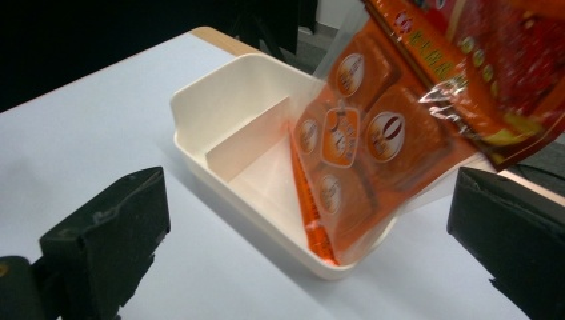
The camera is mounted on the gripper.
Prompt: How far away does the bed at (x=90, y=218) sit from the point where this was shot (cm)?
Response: The camera can't see the bed from here.

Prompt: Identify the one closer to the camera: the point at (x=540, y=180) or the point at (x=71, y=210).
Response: The point at (x=71, y=210).

